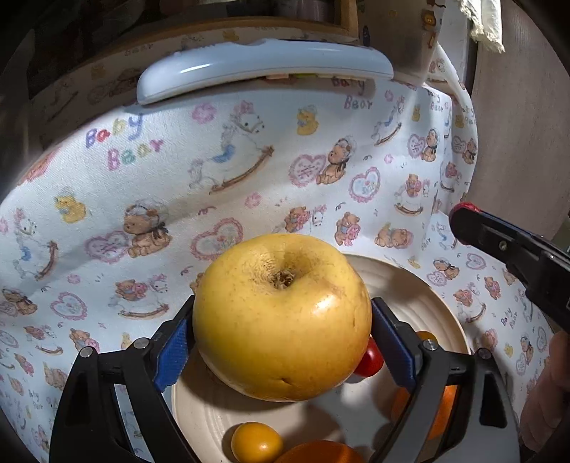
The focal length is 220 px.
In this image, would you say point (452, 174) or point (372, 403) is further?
point (452, 174)

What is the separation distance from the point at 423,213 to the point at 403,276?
102 millimetres

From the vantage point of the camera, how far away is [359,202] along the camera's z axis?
18.5 cm

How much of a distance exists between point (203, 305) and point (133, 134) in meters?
0.078

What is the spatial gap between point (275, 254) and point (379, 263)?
0.099 metres

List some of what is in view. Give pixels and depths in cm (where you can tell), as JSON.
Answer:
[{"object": "orange", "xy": [442, 410]}, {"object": "printed cloth", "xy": [143, 199], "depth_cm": 8.9}, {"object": "cream plate", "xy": [410, 285], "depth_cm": 14.4}, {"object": "large yellow apple", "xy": [281, 317], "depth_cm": 7.0}, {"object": "small red fruit", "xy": [371, 360], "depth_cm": 10.5}, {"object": "small yellow fruit", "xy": [255, 442]}]

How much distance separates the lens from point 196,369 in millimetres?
110

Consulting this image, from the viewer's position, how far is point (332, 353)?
0.068 meters

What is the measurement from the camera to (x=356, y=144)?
14.2 cm

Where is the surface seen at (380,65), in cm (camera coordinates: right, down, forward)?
(5.6, -9.9, 8.7)

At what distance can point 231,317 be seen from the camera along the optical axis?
72mm

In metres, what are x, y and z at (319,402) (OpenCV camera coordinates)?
(0.022, 0.103, 0.106)

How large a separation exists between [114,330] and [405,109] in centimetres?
30.4

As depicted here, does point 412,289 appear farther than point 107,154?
Yes

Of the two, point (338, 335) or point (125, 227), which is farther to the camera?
point (125, 227)

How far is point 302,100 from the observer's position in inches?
3.87

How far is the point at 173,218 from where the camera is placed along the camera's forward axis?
0.107m

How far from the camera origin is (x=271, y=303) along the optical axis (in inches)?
2.88
